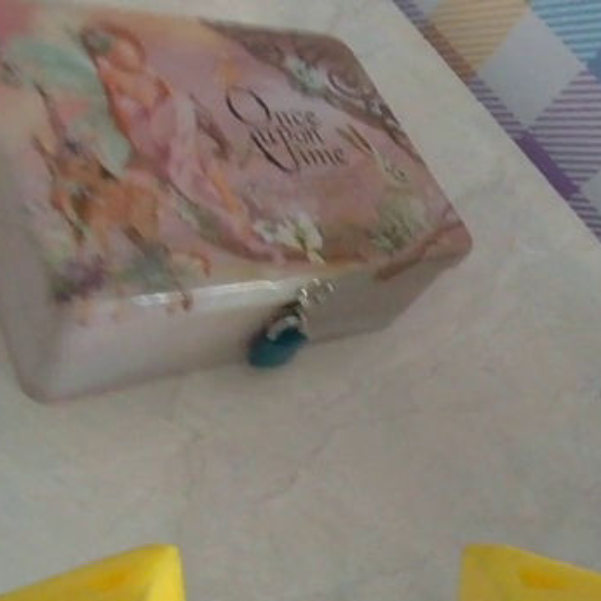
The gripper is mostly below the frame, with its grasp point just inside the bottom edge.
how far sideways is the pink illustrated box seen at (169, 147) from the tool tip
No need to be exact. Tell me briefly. Roughly 7 cm left for the pink illustrated box.
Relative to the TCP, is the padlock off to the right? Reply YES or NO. NO
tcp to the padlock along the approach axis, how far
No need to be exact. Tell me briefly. Roughly 24 cm ahead of the tips.
